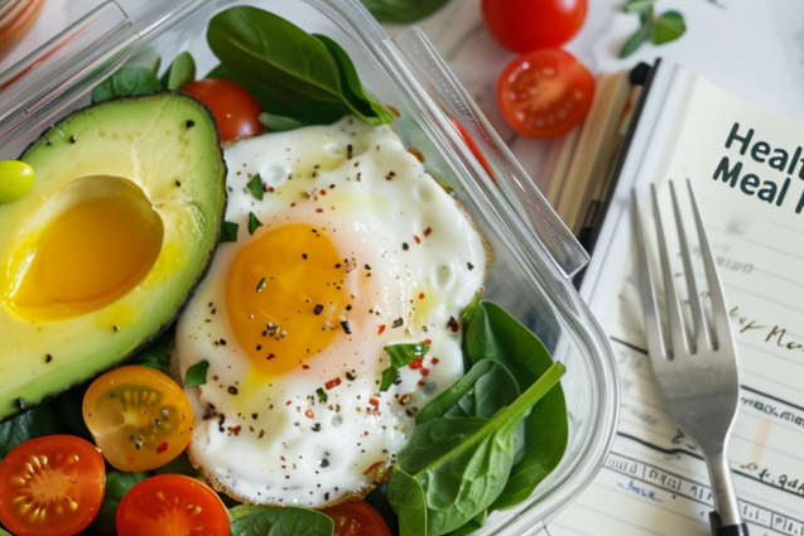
1. Looking at the fried egg near (325, 314), how wide is it? Round it.
0.07m
2. What is the longest measurement of the fried egg near (325, 314)? Round it.
0.10m
3. how far away is the fried egg near (325, 314) from the camera in this shot
Round it.
0.29m
